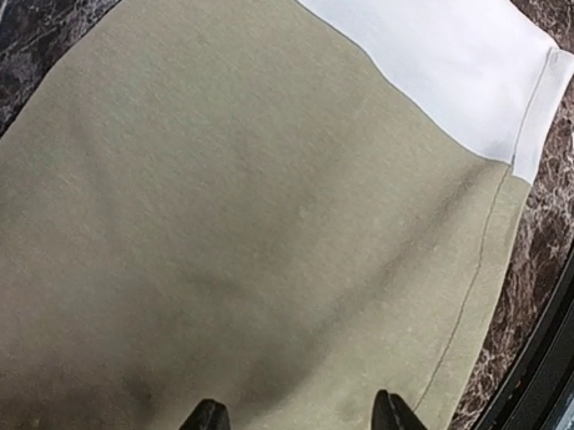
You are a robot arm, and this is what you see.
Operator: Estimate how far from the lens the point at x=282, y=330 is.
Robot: 132 mm
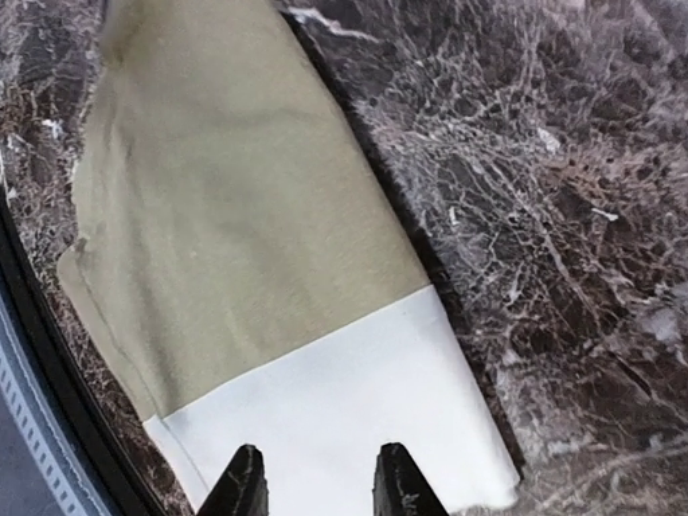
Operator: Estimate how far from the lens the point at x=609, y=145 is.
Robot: 125 mm
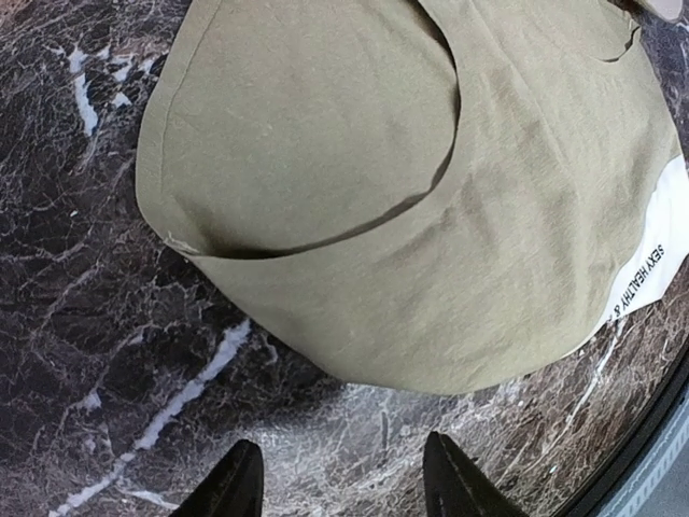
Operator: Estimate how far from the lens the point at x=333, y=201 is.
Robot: 127 mm
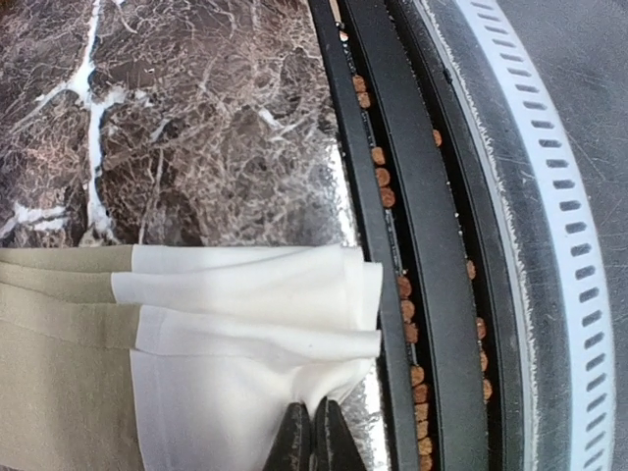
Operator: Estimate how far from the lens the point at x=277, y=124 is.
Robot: 122 mm
